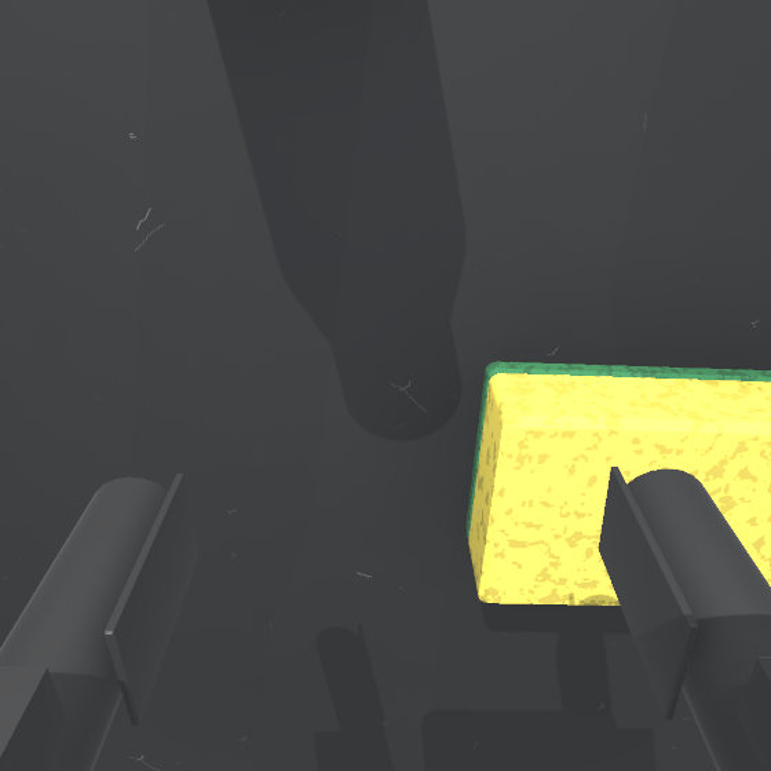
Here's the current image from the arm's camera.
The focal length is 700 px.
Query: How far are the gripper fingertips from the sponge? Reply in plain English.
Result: That's about 75 mm.
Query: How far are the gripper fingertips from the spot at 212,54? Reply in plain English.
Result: That's about 111 mm.
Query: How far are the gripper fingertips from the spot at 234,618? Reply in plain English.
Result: That's about 150 mm.
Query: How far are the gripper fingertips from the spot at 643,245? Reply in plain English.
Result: That's about 109 mm.
